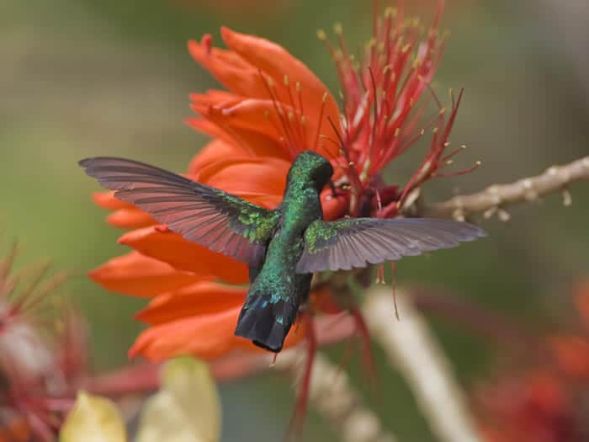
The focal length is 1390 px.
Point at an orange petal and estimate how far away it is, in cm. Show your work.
Location: (184, 254)
Endpoints: (125, 234), (248, 278)
Span in pixels = sqrt((248 - 125)^2 + (278 - 234)^2) = 131 px
Physical span ≈ 3.5 cm
Depth = focal length * physical span / span in pixels = 1390 * 3.5 / 131 = 37.1 cm
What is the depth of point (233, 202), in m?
0.371
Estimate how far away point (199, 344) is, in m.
0.388
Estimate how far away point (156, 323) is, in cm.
39.3
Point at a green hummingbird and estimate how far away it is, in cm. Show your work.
Location: (274, 235)
Endpoints: (86, 171), (483, 235)
Span in pixels = sqrt((483 - 86)^2 + (235 - 171)^2) = 402 px
Physical span ≈ 10.6 cm
Depth = focal length * physical span / span in pixels = 1390 * 10.6 / 402 = 36.7 cm
